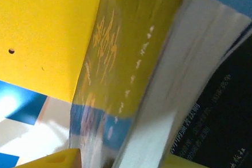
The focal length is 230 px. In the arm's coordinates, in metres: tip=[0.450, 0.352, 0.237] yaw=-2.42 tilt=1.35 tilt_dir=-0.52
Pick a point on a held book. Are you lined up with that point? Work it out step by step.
Held book: at (156, 84)
Going straight down, the gripper lands at: (112, 159)
Gap right in the picture ≈ 0.042 m
Gap up in the picture ≈ 0.006 m
Picture right, in the arm's axes = (cos(yaw), sin(yaw)) = (cos(-2.42), sin(-2.42)) = (-0.751, -0.661)
Picture up, in the arm's axes = (-sin(yaw), cos(yaw)) = (0.661, -0.751)
Move = gap right * picture right + gap up * picture up = 0.042 * (-0.751, -0.661) + 0.006 * (0.661, -0.751) = (-0.028, -0.032) m
Target = tip + move = (0.450, 0.352) + (-0.028, -0.032) = (0.422, 0.320) m
Length of the move = sqrt((-0.028)^2 + (-0.032)^2) = 0.043 m
Lined up (within 0.02 m)? 0.043 >= 0.02, so no
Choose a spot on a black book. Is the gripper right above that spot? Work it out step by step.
Black book: at (247, 107)
Going straight down, the gripper lands at: (112, 159)
Gap right in the picture ≈ 0.042 m
Gap up in the picture ≈ 0.019 m
Picture right, in the arm's axes = (cos(yaw), sin(yaw)) = (cos(-2.42), sin(-2.42)) = (-0.751, -0.661)
Picture up, in the arm's axes = (-sin(yaw), cos(yaw)) = (0.661, -0.751)
Move = gap right * picture right + gap up * picture up = 0.042 * (-0.751, -0.661) + 0.019 * (0.661, -0.751) = (-0.019, -0.042) m
Target = tip + move = (0.450, 0.352) + (-0.019, -0.042) = (0.431, 0.310) m
Length of the move = sqrt((-0.019)^2 + (-0.042)^2) = 0.046 m
Lined up (within 0.02 m)? 0.046 >= 0.02, so no
